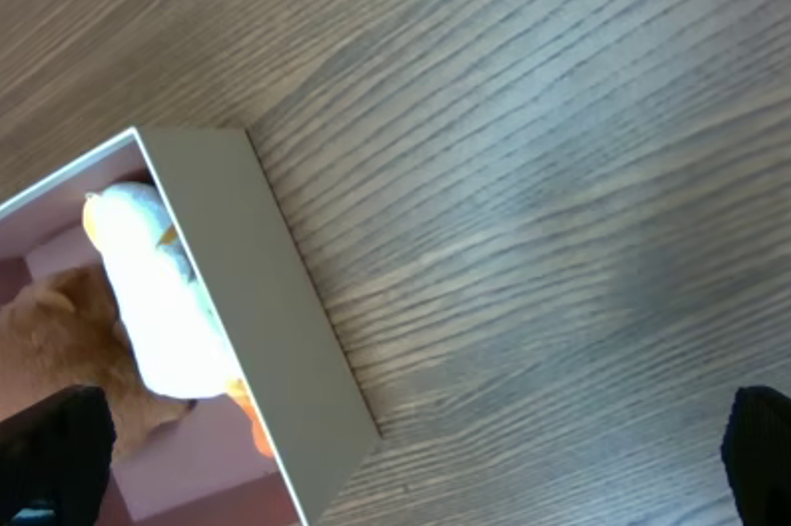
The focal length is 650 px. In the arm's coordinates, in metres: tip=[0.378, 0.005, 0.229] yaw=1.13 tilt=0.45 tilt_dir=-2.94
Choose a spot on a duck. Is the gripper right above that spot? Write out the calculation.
Duck: at (158, 299)
Spot straight below the gripper: (543, 223)
Offset right in the image ≈ -0.180 m
Offset up in the image ≈ -0.037 m
Image right, in the arm's axes = (cos(yaw), sin(yaw)) = (cos(1.13), sin(1.13)) = (0.427, 0.904)
Image up, in the arm's axes = (-sin(yaw), cos(yaw)) = (-0.904, 0.427)
Move = offset right · image right + offset up · image up = -0.180 · (0.427, 0.904) + (-0.037) · (-0.904, 0.427) = (-0.043, -0.179) m
New position = tip + move = (0.378, 0.005) + (-0.043, -0.179) = (0.335, -0.174) m
Distance to move = √((-0.043)² + (-0.179)²) = 0.184 m
Lined up (within 0.02 m)? 0.184 ≥ 0.02, so no
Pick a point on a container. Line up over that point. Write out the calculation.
Container: at (265, 299)
Spot straight below the gripper: (543, 223)
Offset right in the image ≈ -0.128 m
Offset up in the image ≈ -0.037 m
Image right, in the arm's axes = (cos(yaw), sin(yaw)) = (cos(1.13), sin(1.13)) = (0.427, 0.904)
Image up, in the arm's axes = (-sin(yaw), cos(yaw)) = (-0.904, 0.427)
Move = offset right · image right + offset up · image up = -0.128 · (0.427, 0.904) + (-0.037) · (-0.904, 0.427) = (-0.021, -0.132) m
New position = tip + move = (0.378, 0.005) + (-0.021, -0.132) = (0.357, -0.127) m
Distance to move = √((-0.021)² + (-0.132)²) = 0.134 m
Already lined up (within 0.02 m)? 0.134 ≥ 0.02, so no
